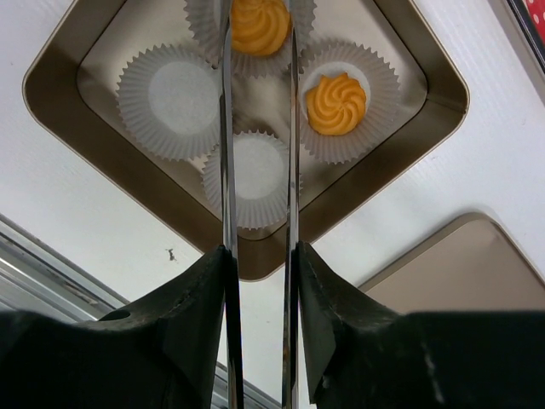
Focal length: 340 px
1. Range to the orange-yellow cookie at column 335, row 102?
Close to 221 mm.
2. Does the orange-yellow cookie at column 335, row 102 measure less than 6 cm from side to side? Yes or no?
Yes
